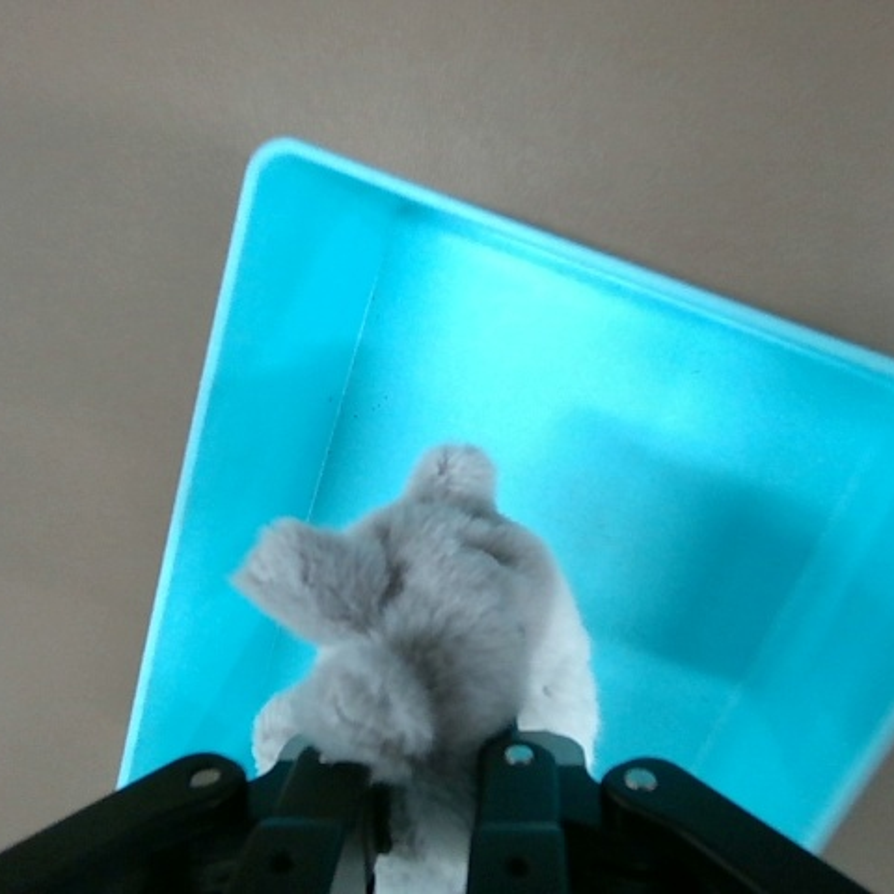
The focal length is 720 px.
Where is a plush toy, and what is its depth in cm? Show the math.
Pixel: (438, 613)
Edges: (256, 759), (576, 610)
Apparent span = sqrt((576 - 256)^2 + (759 - 610)^2) = 353 px
True span: about 6.9 cm
Distance from the camera = focal length * true span / apparent span = 720 * 6.9 / 353 = 14.1 cm
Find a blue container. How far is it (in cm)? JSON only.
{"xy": [783, 513], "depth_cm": 30.4}
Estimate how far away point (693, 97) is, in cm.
27.2
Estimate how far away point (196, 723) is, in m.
0.334
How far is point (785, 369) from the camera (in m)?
0.289
